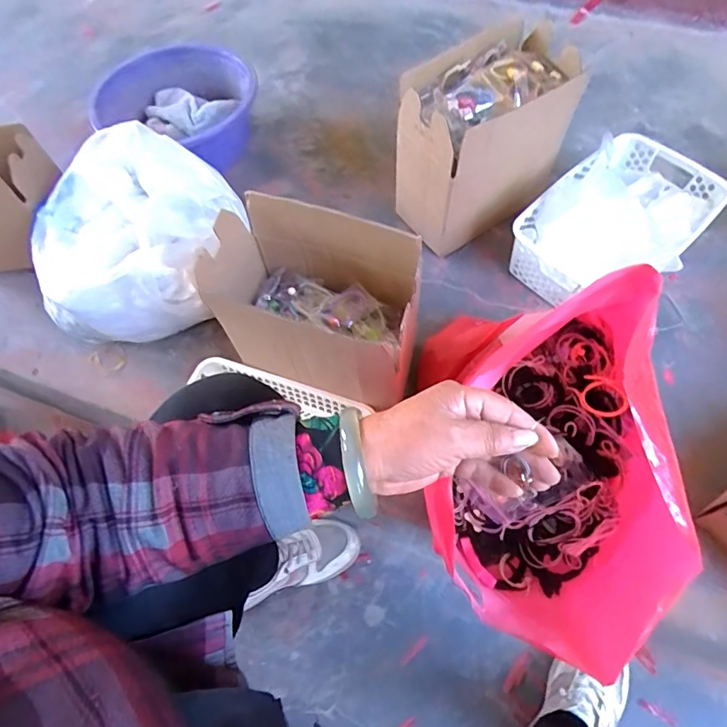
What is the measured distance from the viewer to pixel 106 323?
69.2 centimetres

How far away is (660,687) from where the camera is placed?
0.652 m

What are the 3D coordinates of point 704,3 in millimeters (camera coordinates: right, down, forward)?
(682, -718, 1020)

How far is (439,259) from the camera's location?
785 mm

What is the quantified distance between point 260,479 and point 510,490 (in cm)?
16.8

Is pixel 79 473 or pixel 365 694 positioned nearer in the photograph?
pixel 79 473

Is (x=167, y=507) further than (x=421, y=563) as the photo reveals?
No

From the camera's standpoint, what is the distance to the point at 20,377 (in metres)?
0.768

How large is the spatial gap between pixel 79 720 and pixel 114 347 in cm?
64.8

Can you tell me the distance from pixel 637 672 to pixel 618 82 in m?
1.030

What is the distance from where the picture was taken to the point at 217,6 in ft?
4.098

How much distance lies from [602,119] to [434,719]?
1.050 metres

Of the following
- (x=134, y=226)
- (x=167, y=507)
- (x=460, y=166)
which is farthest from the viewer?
(x=134, y=226)

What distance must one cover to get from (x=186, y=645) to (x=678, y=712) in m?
0.683

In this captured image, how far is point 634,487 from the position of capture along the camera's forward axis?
1.676 feet

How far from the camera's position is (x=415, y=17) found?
114.4 centimetres

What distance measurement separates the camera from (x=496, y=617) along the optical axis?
43.9cm

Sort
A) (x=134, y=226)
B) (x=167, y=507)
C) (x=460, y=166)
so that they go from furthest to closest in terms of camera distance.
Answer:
(x=134, y=226) > (x=460, y=166) > (x=167, y=507)

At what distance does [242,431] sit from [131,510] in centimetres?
8.4

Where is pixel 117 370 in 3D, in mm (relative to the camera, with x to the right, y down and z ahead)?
(-384, 13, 749)

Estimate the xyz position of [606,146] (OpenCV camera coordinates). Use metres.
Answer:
(0.356, -0.316, 0.733)

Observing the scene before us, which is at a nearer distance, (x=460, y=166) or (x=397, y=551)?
(x=460, y=166)

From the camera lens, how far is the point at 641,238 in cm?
71.5
